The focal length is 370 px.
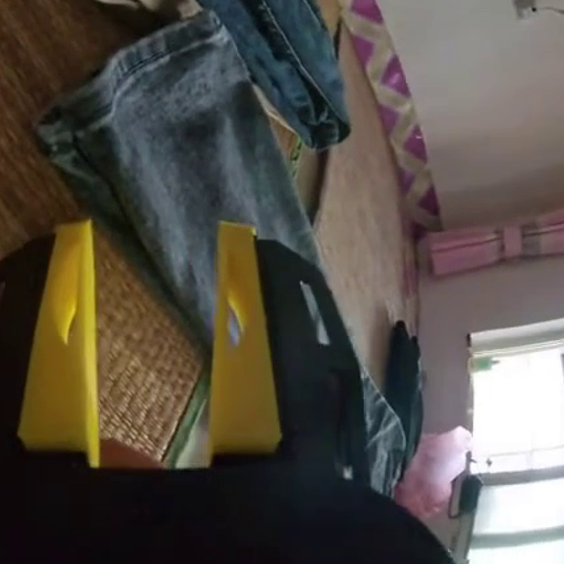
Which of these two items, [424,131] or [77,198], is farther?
[424,131]

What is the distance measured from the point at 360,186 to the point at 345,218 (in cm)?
27.6

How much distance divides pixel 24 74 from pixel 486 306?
2.595m

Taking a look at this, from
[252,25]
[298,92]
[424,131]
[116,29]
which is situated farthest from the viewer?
[424,131]

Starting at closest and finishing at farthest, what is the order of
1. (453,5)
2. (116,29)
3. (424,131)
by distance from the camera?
(116,29) → (453,5) → (424,131)

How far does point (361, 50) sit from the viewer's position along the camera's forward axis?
6.130 feet

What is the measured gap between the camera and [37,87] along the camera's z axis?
0.524 feet

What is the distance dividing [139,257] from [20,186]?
0.294 ft

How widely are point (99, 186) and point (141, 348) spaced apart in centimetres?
10.9

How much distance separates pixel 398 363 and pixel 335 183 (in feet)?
2.154

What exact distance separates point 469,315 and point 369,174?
1492 millimetres

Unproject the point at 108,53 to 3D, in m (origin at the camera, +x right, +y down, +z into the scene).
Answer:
(-0.115, -0.162, 0.209)

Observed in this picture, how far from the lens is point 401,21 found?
5.707 feet

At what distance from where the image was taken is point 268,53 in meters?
0.339

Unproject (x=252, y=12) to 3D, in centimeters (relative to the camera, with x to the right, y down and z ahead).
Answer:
(-1.2, -25.0, 29.5)

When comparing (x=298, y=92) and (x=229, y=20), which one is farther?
(x=298, y=92)

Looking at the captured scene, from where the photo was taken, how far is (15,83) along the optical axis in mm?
146

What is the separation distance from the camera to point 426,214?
2645 mm

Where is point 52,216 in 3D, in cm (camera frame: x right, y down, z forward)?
(-12.1, -3.3, 16.9)

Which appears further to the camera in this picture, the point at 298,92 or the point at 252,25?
the point at 298,92

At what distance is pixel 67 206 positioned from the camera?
17.9 centimetres

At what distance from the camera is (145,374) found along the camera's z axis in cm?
23.3

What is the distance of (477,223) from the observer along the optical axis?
8.595 feet
